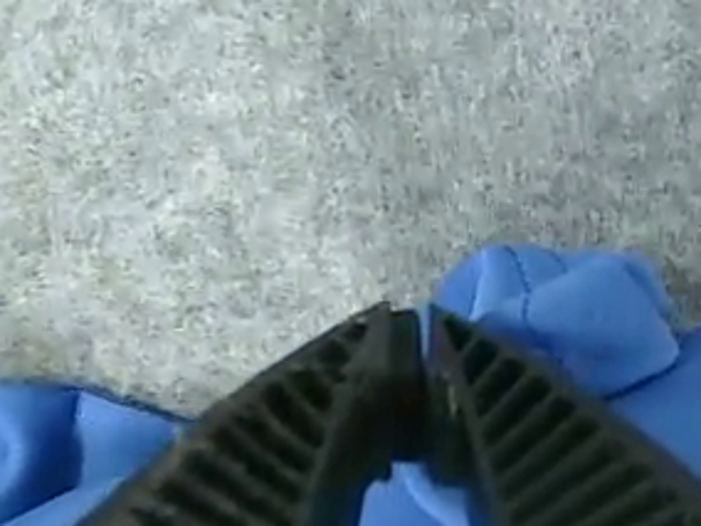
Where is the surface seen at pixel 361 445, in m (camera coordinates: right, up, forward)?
(0.001, -0.019, 0.121)

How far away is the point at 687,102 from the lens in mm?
195

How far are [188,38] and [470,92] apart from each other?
0.181 ft

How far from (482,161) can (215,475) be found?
0.373 ft

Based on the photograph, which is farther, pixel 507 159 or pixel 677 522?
pixel 507 159

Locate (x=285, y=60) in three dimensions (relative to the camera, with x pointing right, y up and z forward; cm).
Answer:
(-1.2, 3.8, 21.3)

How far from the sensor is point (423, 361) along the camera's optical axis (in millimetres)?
132

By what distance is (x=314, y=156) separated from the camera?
0.214 m

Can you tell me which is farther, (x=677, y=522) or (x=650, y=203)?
(x=650, y=203)

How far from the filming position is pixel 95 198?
22.6 centimetres

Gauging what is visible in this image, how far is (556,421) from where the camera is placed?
0.369 feet

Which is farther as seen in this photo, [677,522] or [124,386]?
[124,386]

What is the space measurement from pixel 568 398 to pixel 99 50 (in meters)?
0.140

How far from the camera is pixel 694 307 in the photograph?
201 mm

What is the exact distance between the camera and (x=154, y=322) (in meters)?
0.227

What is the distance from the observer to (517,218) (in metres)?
0.206

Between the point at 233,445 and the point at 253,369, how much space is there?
0.373 feet

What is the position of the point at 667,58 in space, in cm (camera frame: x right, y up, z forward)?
(5.7, 3.7, 19.5)

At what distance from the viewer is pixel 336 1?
0.208m

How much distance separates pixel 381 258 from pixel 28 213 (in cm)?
7.1

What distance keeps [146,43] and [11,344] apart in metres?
0.066
